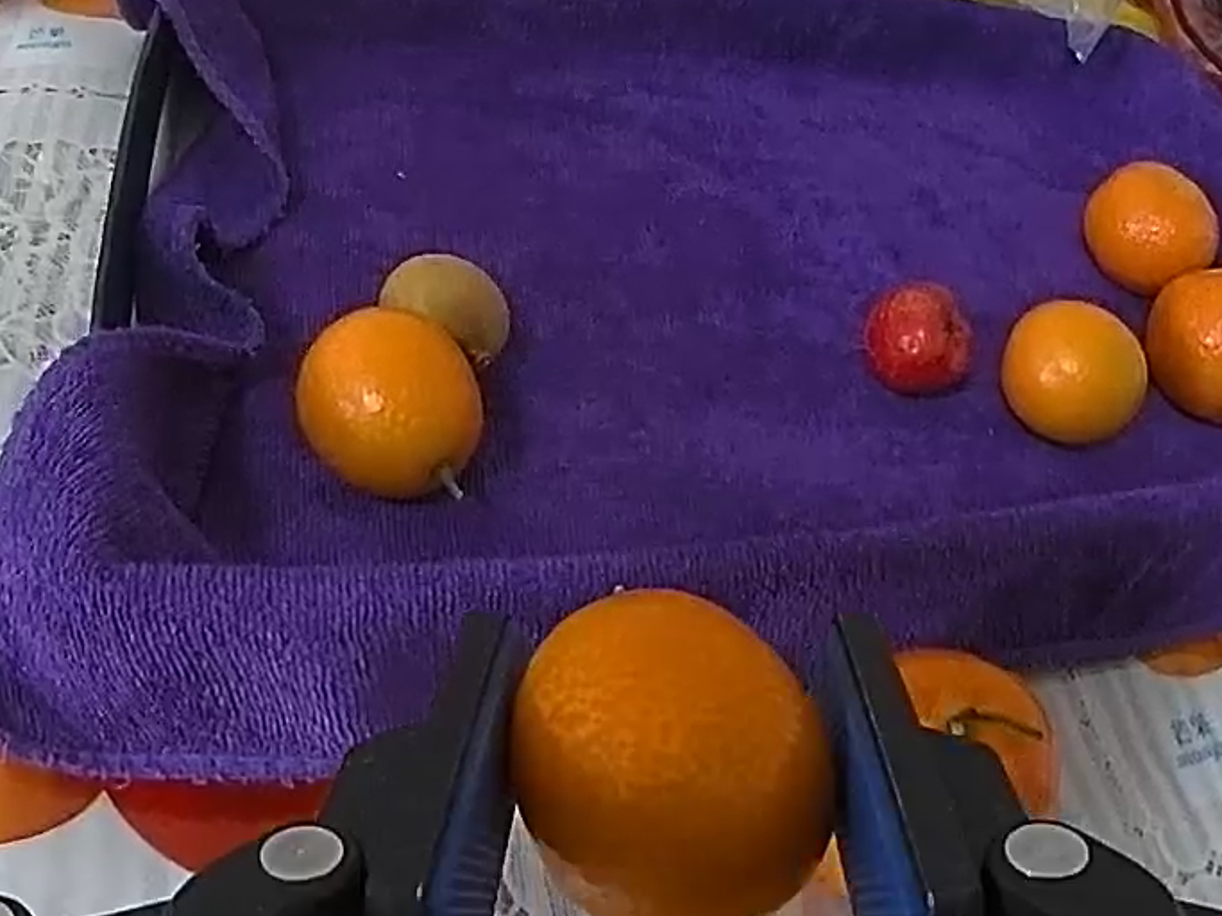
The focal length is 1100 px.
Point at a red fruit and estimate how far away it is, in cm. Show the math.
Location: (922, 342)
Opposite edges: (861, 339), (974, 339)
Span in pixels = 974 − 861 = 113 px
Real span ≈ 2.6 cm
Distance = focal length × real span ÷ span in pixels = 1100 × 2.6 ÷ 113 = 25.3 cm
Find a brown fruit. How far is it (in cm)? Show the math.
Location: (444, 305)
Opposite edges: (398, 265), (509, 336)
Span in pixels = √((509 − 398)² + (336 − 265)²) = 132 px
Real span ≈ 2.6 cm
Distance = focal length × real span ÷ span in pixels = 1100 × 2.6 ÷ 132 = 21.7 cm
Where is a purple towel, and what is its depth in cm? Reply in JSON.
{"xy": [691, 158], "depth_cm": 29.5}
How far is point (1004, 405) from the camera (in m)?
0.254
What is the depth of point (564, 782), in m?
0.094
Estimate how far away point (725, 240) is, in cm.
27.3
